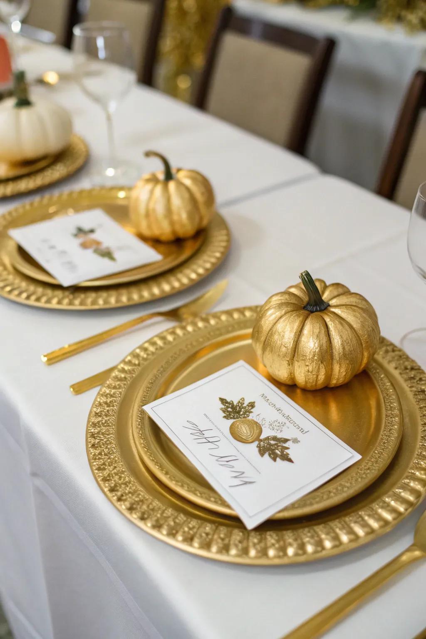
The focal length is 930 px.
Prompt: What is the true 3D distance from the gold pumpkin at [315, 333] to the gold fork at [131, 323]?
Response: 22.7cm

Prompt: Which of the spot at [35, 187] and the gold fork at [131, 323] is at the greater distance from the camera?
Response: the spot at [35, 187]

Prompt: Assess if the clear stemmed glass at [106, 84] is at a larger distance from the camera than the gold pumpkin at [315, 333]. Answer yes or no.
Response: yes

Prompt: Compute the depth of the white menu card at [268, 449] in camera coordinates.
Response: 78.7cm

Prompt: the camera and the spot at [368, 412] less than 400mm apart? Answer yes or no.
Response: no

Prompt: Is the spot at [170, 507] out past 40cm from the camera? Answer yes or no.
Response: yes

